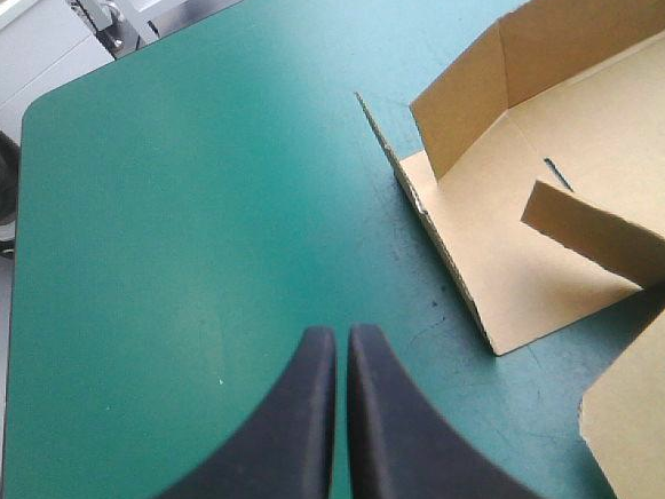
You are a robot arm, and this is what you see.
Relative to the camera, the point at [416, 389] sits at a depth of 92 millimeters.
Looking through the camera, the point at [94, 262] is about 527 millimeters away.
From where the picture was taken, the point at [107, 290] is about 507 millimeters away.
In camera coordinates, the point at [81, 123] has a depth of 645 millimeters.
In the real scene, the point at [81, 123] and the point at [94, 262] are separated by 206 millimeters, point to point.
